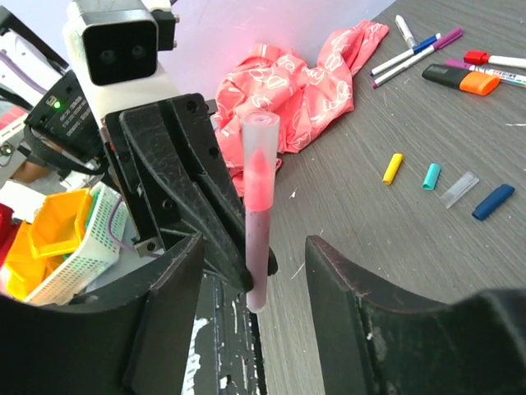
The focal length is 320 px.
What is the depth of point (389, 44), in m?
0.568
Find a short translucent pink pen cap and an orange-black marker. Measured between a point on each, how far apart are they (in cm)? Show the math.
Short translucent pink pen cap: pixel (261, 123), depth ≈ 11.3 cm
Orange-black marker: pixel (475, 82), depth ≈ 38.8 cm
Offset across the image ≈ 28.7 cm
Depth offset = 38.8 − 11.3 = 27.5 cm
Distance = √(offset across the image² + depth offset²) = √(28.7² + 27.5²) = 39.7 cm
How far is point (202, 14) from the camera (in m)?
0.659
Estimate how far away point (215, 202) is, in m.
0.186
